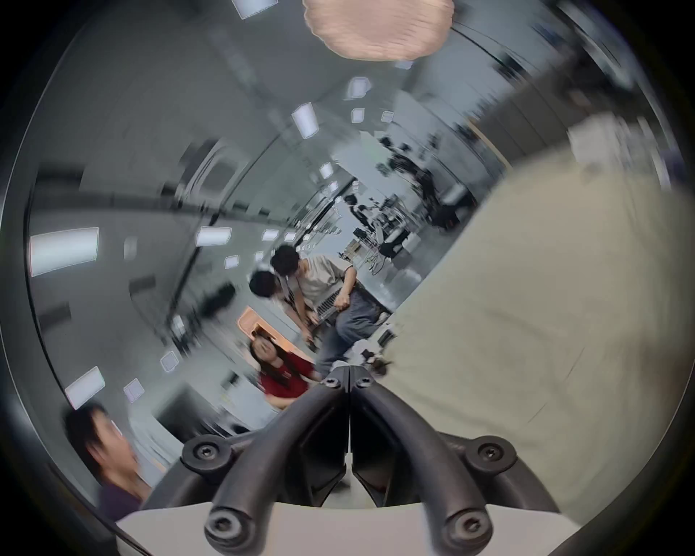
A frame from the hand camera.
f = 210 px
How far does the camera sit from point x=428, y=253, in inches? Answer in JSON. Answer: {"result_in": 96.3}
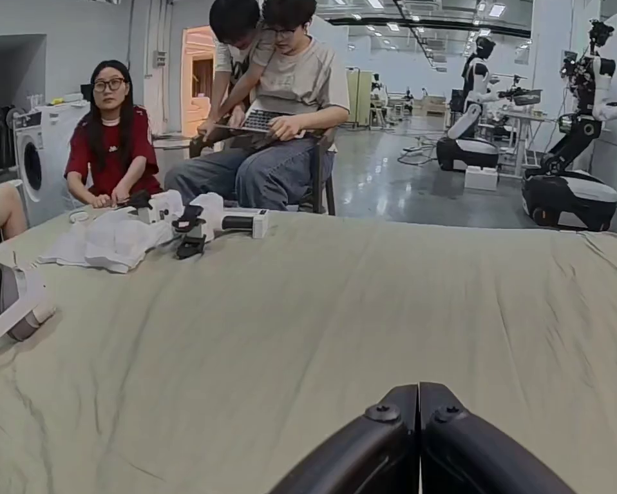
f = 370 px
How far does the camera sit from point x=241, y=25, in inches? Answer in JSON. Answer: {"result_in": 51.9}
